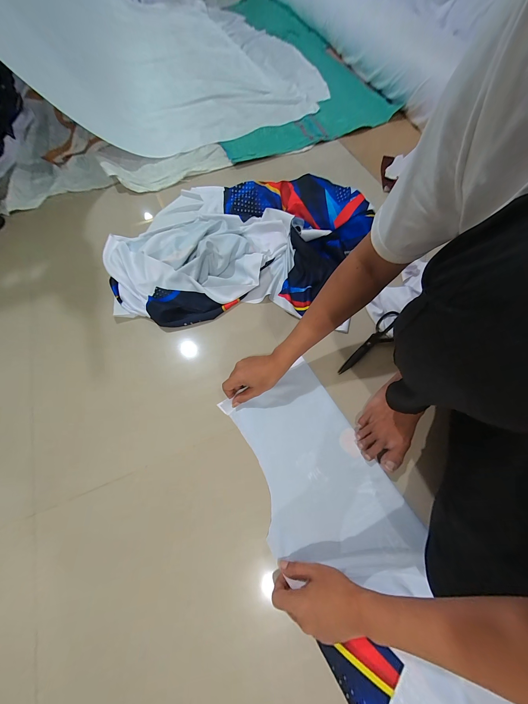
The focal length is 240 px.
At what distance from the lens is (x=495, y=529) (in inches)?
13.05

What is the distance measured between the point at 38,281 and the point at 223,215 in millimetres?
588

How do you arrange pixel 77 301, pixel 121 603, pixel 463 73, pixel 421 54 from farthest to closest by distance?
pixel 421 54 → pixel 463 73 → pixel 77 301 → pixel 121 603

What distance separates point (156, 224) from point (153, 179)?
218 mm

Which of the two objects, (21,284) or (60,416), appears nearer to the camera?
(60,416)

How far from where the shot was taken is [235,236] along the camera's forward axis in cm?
66.6

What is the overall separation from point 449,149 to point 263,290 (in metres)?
0.467

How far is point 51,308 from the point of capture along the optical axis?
2.246 feet

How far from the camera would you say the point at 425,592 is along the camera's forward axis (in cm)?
41.1

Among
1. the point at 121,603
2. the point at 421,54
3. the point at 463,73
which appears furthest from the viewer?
the point at 421,54

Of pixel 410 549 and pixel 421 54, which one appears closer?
pixel 410 549

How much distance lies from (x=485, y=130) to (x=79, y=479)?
79.1cm

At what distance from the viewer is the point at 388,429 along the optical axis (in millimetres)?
484

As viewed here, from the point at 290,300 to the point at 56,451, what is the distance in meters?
0.661

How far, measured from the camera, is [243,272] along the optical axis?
636 millimetres

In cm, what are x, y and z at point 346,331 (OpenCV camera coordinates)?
(20.5, -5.0, 60.6)

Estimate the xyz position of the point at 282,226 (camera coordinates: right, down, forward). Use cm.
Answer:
(5.4, -35.9, 69.6)

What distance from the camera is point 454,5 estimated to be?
73.0 centimetres

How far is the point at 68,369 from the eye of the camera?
65.0 centimetres

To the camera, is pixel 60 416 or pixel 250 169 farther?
pixel 250 169

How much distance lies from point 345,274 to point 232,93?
3.564 ft

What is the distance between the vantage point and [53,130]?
1048 mm

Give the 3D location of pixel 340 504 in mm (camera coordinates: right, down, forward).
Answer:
(148, 296, 473)
